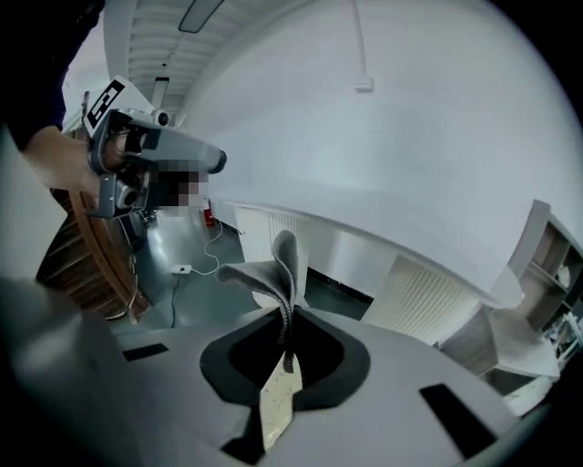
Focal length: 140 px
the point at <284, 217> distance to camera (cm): 57
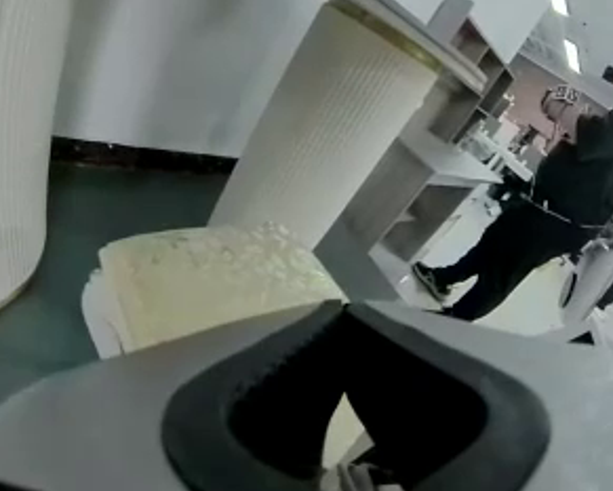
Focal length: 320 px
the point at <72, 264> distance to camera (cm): 72
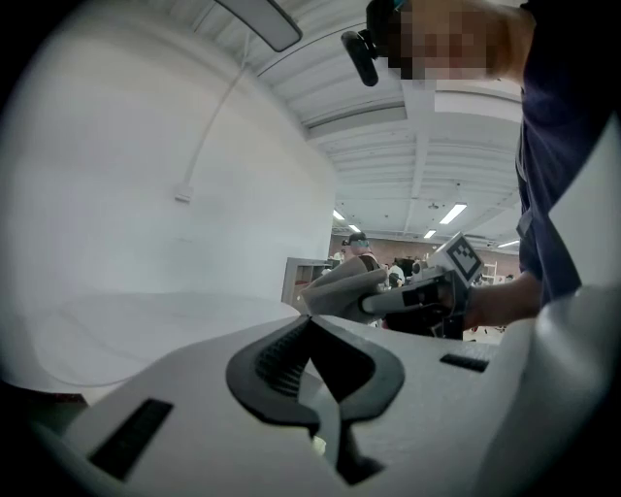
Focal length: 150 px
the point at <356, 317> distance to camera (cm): 19
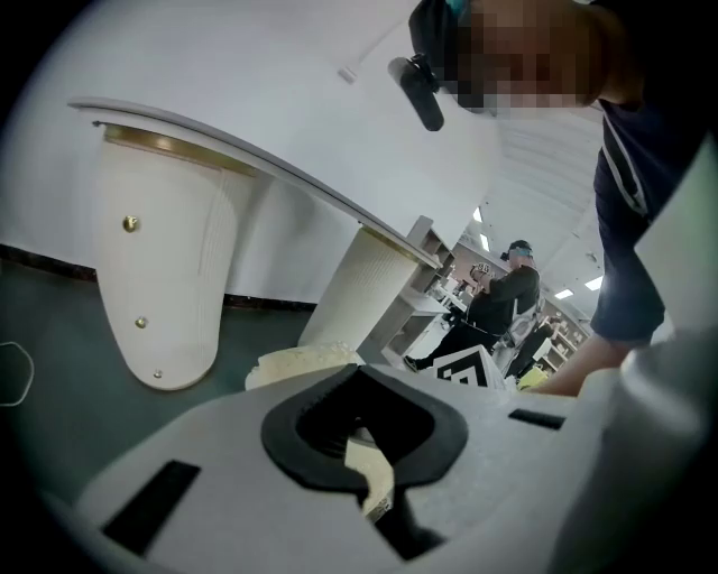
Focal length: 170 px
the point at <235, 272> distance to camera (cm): 78
